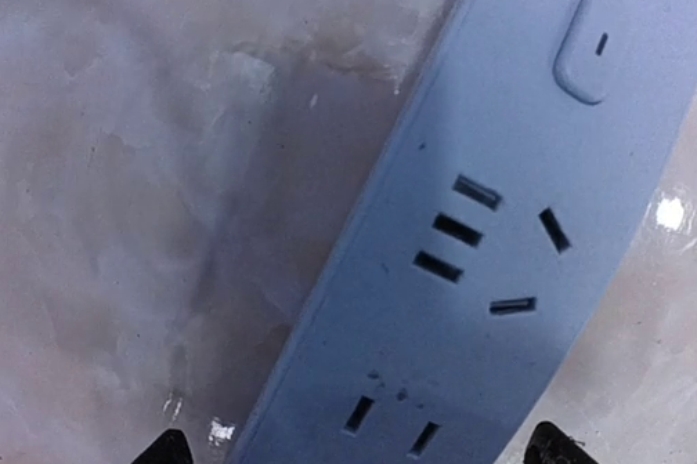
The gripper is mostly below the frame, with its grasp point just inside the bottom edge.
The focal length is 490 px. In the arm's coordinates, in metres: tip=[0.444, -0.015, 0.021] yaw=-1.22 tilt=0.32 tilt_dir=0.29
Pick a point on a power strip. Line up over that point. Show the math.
Power strip: pixel (487, 235)
Spot straight below the gripper: (358, 453)
Gap right in the picture ≈ 0.020 m
Gap up in the picture ≈ 0.050 m
Picture right, in the arm's axes = (cos(yaw), sin(yaw)) = (cos(-1.22), sin(-1.22)) = (0.344, -0.939)
Picture up, in the arm's axes = (-sin(yaw), cos(yaw)) = (0.939, 0.344)
Move = gap right × picture right + gap up × picture up = 0.020 × (0.344, -0.939) + 0.050 × (0.939, 0.344) = (0.054, -0.002) m
New position = tip + move = (0.444, -0.015) + (0.054, -0.002) = (0.498, -0.017) m
Length of the move = √(0.054² + (-0.002)²) = 0.054 m
Lined up already (within 0.02 m)? 0.054 ≥ 0.02, so no
